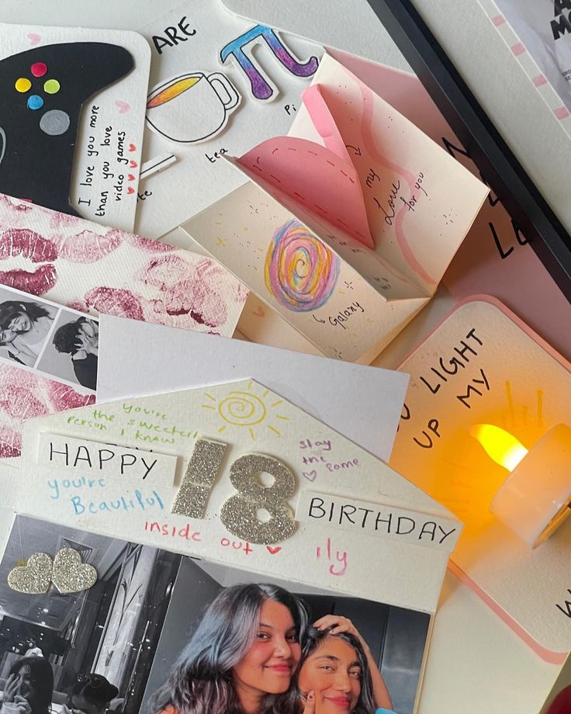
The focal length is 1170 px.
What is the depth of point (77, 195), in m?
0.69
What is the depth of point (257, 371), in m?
0.60
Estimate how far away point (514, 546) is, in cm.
62.0
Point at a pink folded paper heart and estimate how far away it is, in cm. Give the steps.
Position in the image: (316, 171)
Endpoints: (288, 137), (373, 247)
Apparent span = √((373 - 288)² + (247 - 137)²) = 139 px
Real span ≈ 7.5 cm
Distance = focal length · real span / apparent span = 1170 · 7.5 / 139 = 63.1 cm
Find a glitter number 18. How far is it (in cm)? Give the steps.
Position in the image: (246, 495)
Endpoints: (187, 470), (294, 520)
Apparent span = √((294 - 187)² + (520 - 470)²) = 118 px
Real span ≈ 6.0 cm
Distance = focal length · real span / apparent span = 1170 · 6.0 / 118 = 59.5 cm
